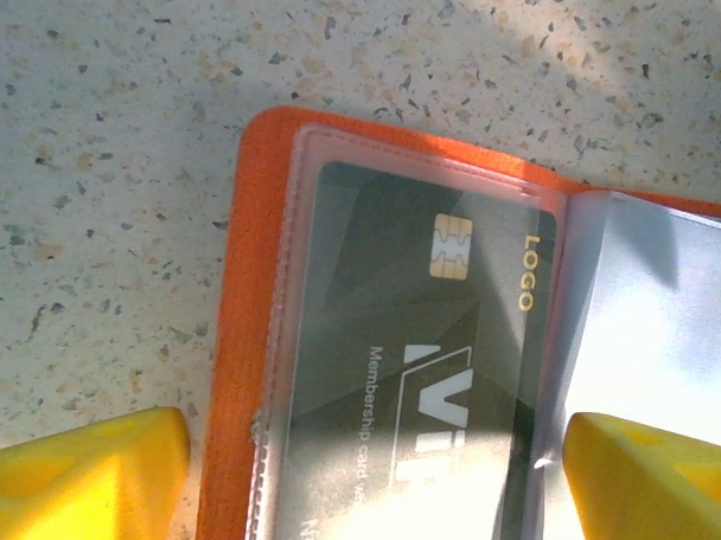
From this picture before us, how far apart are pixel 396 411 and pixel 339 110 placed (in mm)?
64

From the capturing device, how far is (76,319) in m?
0.093

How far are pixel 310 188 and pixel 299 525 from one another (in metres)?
0.051

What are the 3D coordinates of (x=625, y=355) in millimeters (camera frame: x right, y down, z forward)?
(57, 18, 97)

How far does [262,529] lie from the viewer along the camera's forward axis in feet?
0.224

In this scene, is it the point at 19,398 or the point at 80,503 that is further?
the point at 19,398

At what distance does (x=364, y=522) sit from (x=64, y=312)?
7.1cm

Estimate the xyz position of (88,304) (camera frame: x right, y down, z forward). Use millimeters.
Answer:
(-55, 7, 93)

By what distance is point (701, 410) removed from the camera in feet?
0.338

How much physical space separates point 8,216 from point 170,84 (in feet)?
0.135

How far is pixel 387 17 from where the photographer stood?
102 millimetres

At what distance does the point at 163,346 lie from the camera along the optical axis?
95 mm

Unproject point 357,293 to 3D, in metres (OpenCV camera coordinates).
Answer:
(0.000, 0.004, 0.073)

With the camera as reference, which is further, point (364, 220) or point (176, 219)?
point (176, 219)

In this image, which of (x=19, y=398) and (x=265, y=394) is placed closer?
(x=265, y=394)

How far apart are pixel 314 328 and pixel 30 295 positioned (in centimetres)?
6.3

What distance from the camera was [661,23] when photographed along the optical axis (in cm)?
11.1

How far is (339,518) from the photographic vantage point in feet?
0.242

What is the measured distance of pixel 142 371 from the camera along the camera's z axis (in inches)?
3.73

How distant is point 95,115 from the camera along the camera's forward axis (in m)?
0.094

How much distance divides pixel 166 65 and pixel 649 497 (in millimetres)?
115
